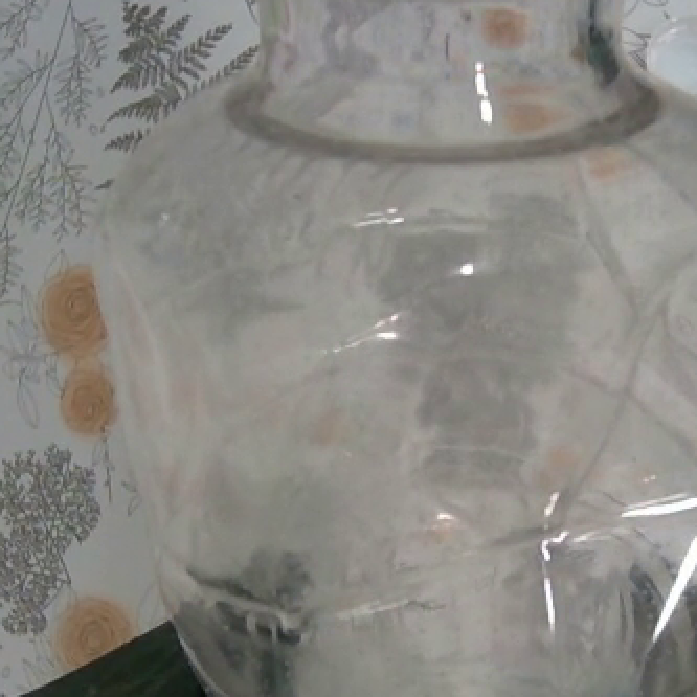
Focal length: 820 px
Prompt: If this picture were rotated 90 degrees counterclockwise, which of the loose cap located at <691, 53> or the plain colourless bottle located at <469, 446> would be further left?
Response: the loose cap

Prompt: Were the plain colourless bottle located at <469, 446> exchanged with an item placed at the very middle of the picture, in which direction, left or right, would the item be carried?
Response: right

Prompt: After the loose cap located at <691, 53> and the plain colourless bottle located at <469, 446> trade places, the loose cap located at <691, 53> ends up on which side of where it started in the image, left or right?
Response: left

